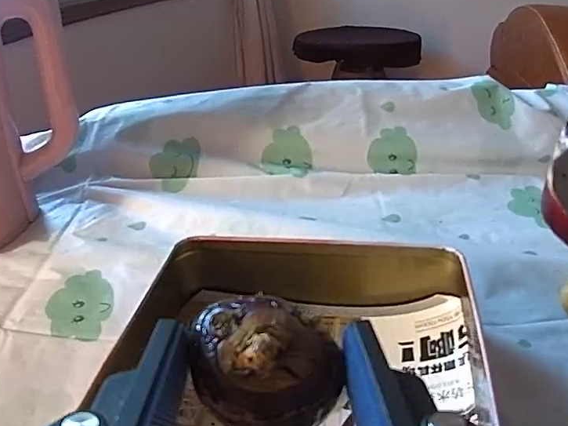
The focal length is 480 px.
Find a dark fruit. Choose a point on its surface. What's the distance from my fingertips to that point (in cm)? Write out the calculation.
Where the fingertips would meet: pixel (262, 336), depth ~ 13.1 cm
Dark fruit: pixel (266, 370), depth ~ 10.5 cm
Ahead = object depth - fingertip depth = 10.5 - 13.1 = -2.6 cm
Right of the fingertips ~ 0.1 cm
Down from the fingertips ~ 0.1 cm
Distance = sqrt(ahead**2 + right**2 + down**2) = sqrt((-2.6)**2 + 0.1**2 + 0.1**2) = 2.6 cm
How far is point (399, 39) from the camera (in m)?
1.973
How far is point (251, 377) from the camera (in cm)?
10.4
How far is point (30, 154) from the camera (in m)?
0.364
